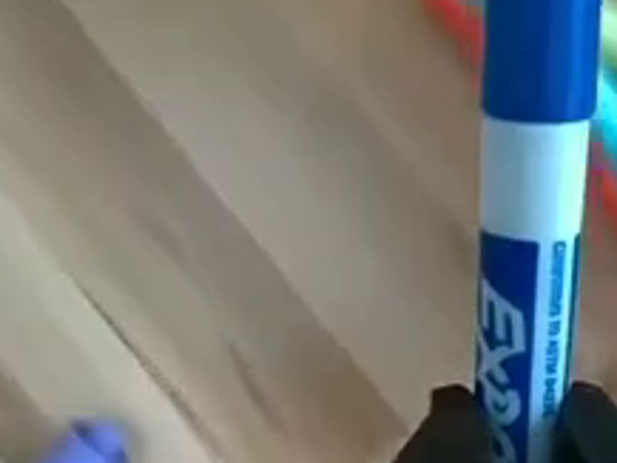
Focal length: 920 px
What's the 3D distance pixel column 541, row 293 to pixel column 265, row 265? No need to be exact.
16 centimetres

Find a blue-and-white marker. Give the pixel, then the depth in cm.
column 538, row 69, 8 centimetres

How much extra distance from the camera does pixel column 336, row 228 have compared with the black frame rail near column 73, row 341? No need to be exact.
No black frame rail in this image

